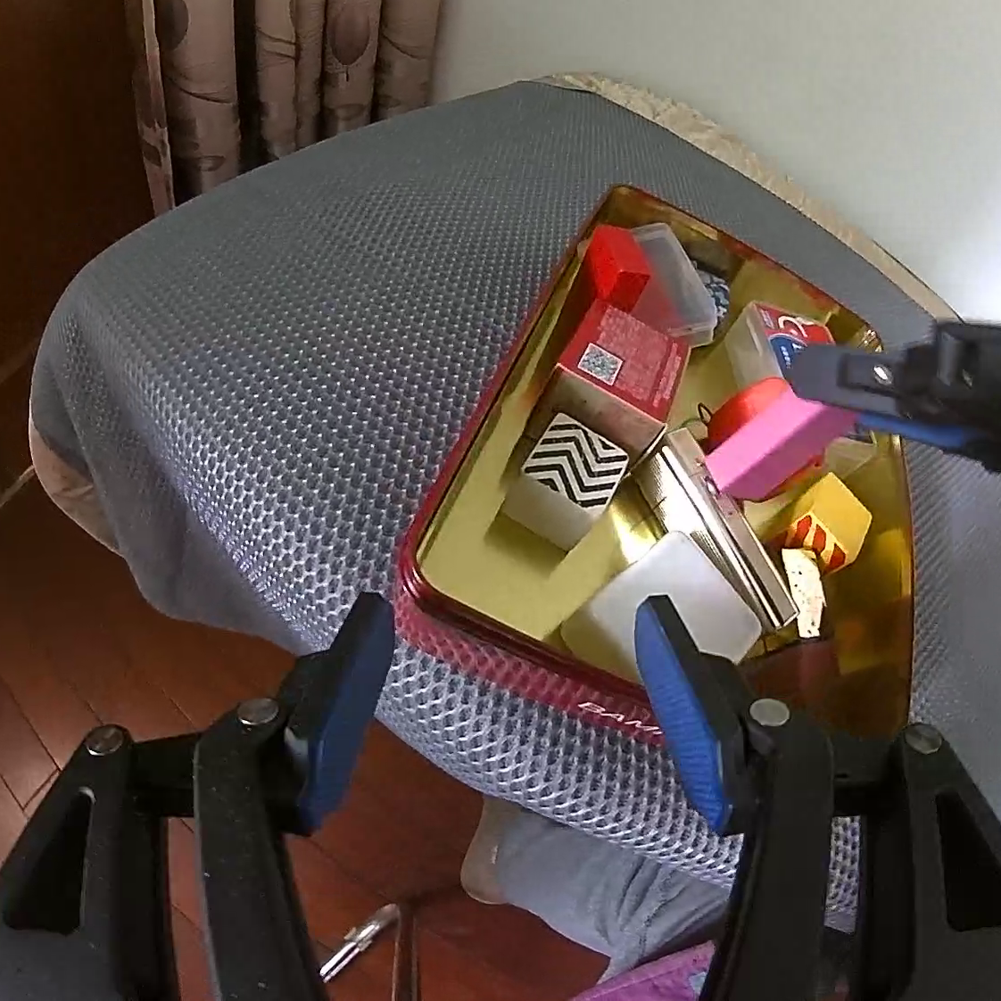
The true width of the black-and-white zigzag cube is 2.9 centimeters.
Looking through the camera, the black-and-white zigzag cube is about 17.1 centimeters away.
